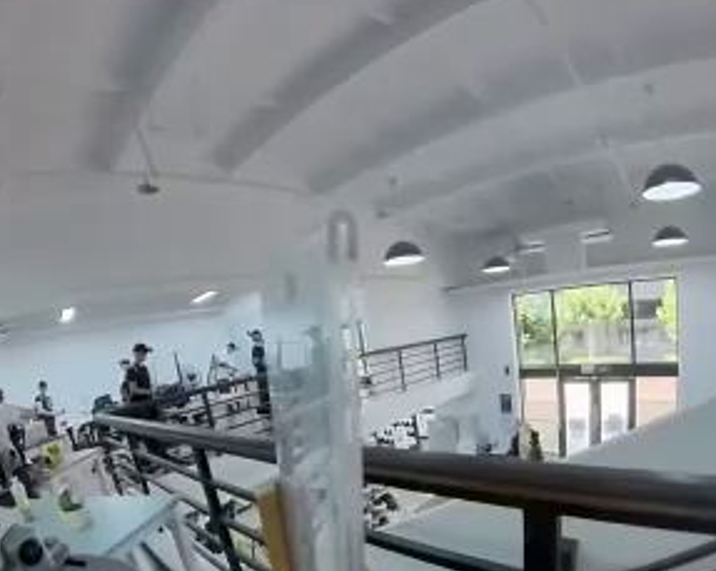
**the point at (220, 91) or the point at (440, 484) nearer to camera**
The point at (440, 484)

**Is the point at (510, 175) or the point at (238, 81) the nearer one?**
The point at (238, 81)

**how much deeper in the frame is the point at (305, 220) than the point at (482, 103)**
Around 5.9ft

